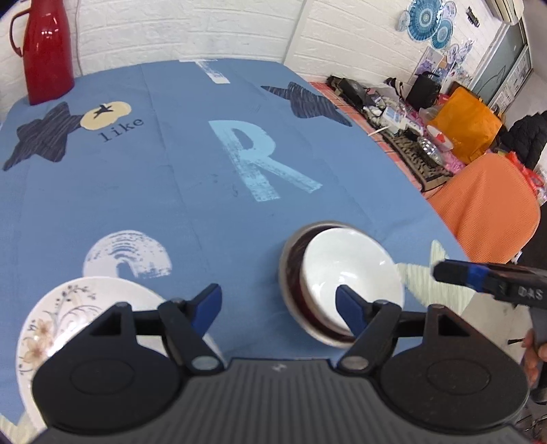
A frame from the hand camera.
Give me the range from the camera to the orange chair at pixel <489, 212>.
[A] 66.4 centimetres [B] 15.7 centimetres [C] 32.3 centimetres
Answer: A
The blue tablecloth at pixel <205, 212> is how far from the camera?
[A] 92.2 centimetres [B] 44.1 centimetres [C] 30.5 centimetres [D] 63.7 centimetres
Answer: C
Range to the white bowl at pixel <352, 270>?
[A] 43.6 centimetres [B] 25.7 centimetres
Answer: B
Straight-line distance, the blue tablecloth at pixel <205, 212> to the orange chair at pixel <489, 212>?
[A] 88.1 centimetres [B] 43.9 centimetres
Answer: A
